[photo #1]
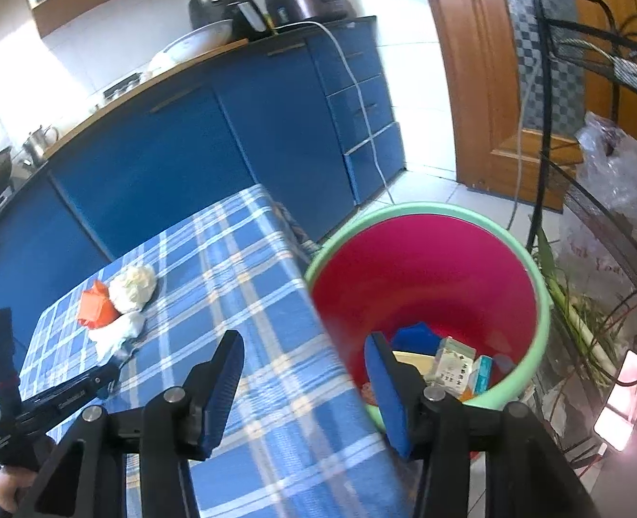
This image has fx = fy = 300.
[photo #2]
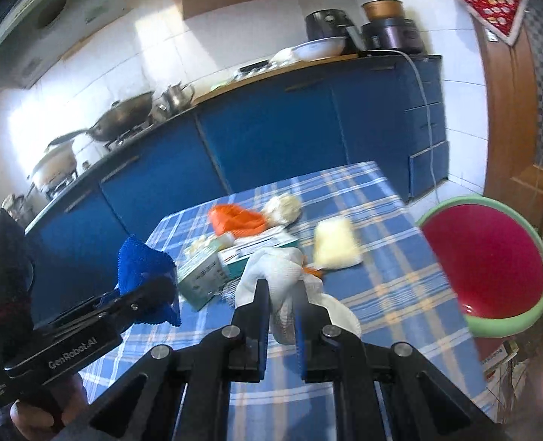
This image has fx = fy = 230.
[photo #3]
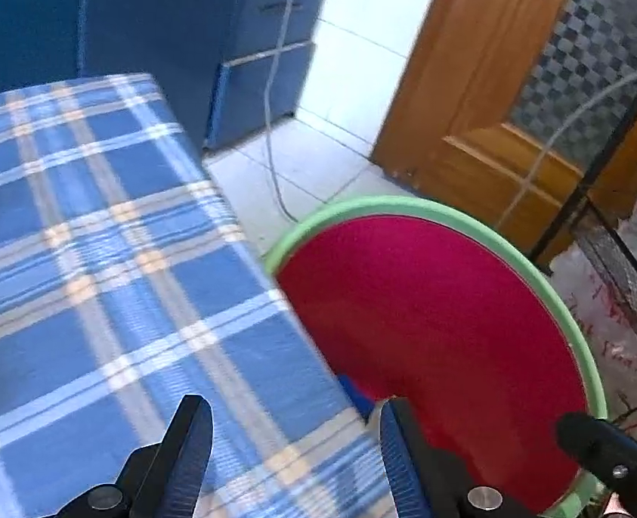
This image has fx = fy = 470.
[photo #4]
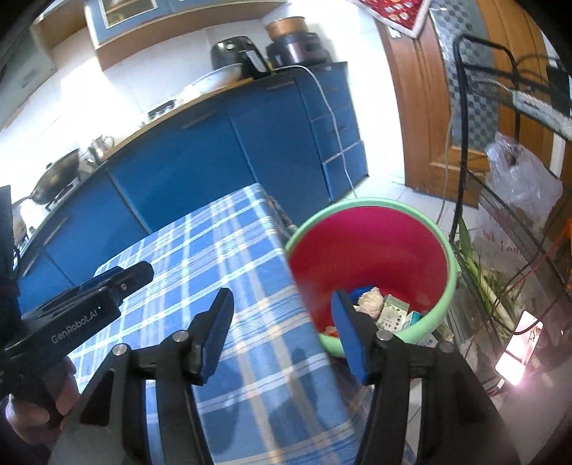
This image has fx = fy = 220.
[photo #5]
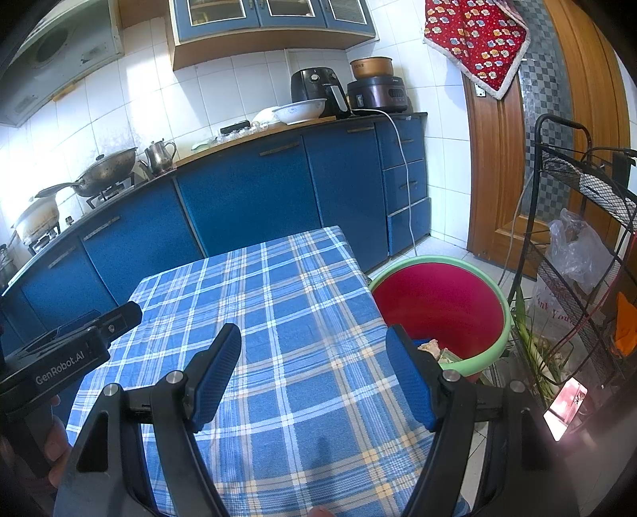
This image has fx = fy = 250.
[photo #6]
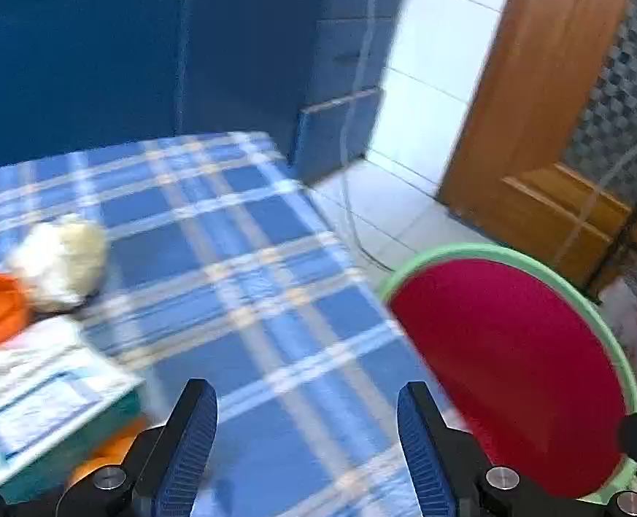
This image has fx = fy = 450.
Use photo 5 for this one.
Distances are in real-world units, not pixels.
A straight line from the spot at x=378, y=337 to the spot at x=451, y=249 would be 1266 mm long.
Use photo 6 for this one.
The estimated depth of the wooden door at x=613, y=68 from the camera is 863 mm.
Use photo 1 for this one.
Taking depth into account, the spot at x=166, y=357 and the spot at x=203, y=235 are 190 mm apart.
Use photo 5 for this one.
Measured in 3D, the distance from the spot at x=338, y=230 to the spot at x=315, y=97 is 787 mm.
